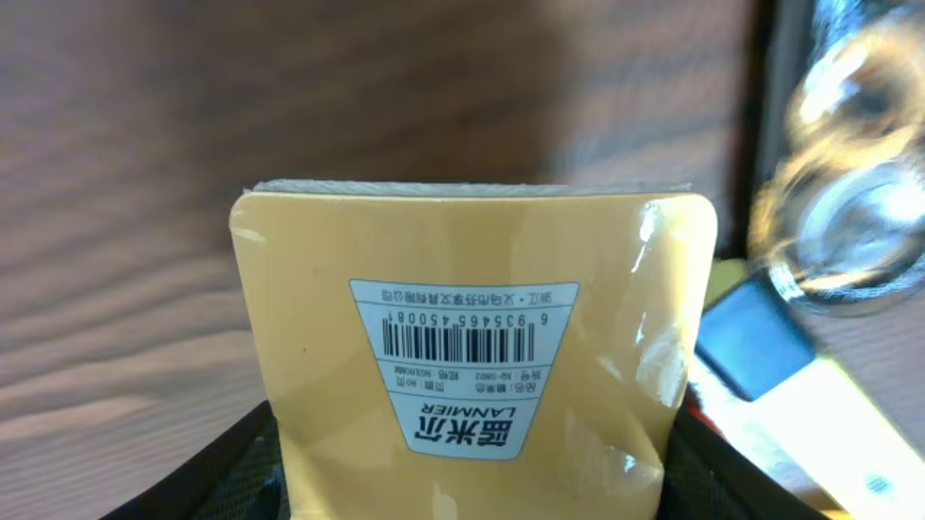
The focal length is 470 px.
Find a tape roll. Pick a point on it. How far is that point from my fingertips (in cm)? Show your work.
Where the fingertips would meet: at (461, 426), depth ≈ 9.5 cm
Tape roll: at (856, 113), depth ≈ 9.9 cm
Ahead = object depth - fingertip depth = 9.9 - 9.5 = 0.4 cm
Right of the fingertips ≈ 8.4 cm
Down from the fingertips ≈ -6.5 cm
Distance = √(ahead² + right² + down²) = √(0.4² + 8.4² + (-6.5)²) = 10.6 cm
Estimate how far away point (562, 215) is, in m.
0.063
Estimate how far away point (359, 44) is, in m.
0.104
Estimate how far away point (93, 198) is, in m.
0.118
